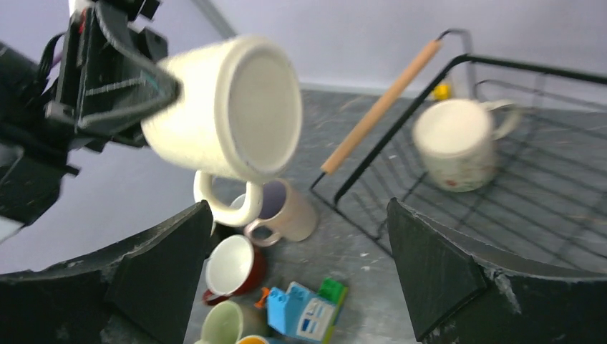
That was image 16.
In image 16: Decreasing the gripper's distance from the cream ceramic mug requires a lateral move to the right.
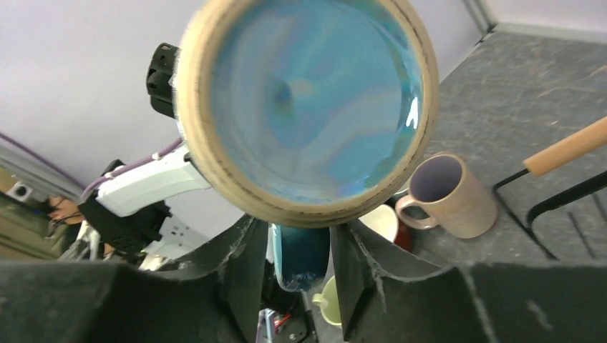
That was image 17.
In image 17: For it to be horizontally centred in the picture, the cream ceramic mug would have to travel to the left.
